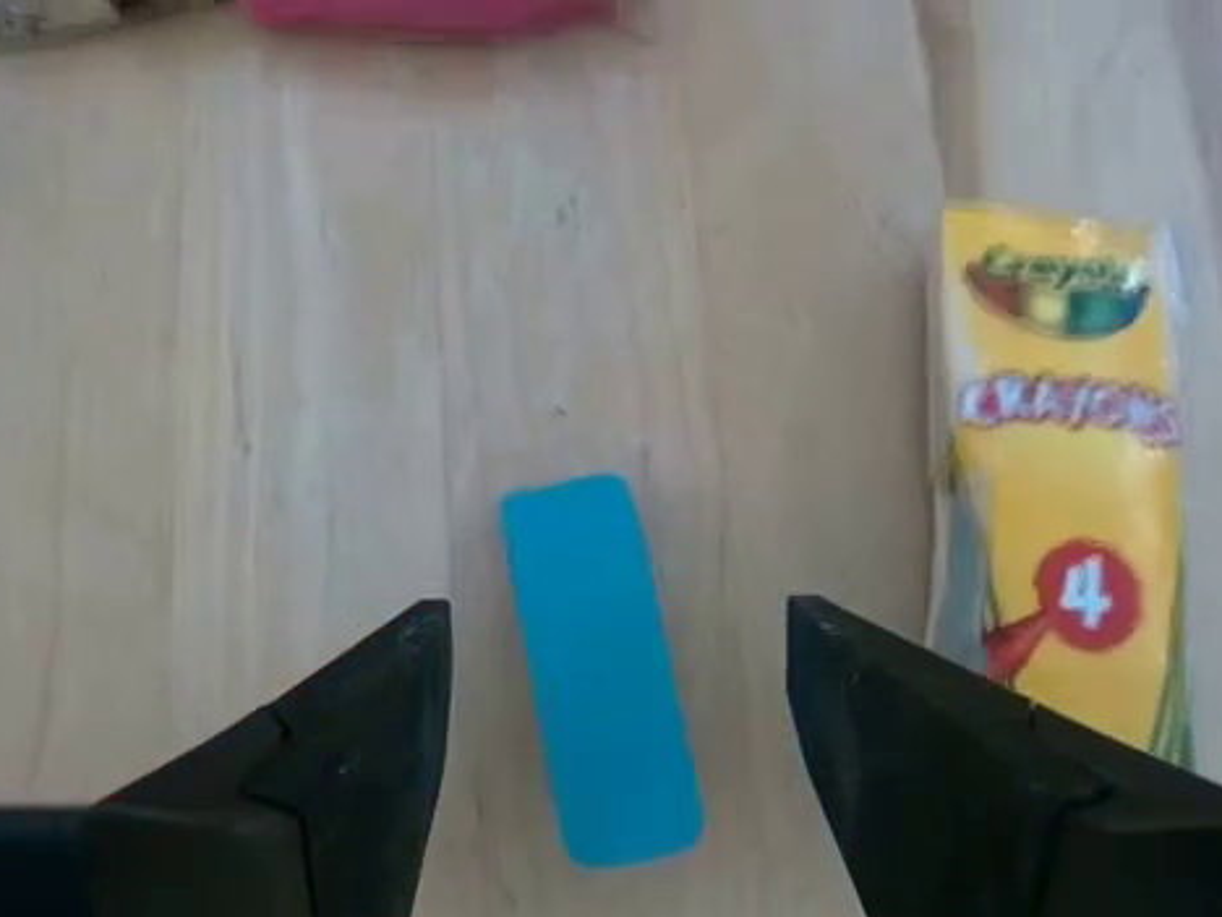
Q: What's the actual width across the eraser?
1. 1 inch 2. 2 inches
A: 1. 1 inch
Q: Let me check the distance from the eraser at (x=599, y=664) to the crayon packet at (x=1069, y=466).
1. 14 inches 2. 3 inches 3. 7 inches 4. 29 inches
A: 2. 3 inches
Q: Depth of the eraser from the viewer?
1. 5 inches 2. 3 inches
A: 1. 5 inches
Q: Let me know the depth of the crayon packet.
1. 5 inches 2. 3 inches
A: 1. 5 inches
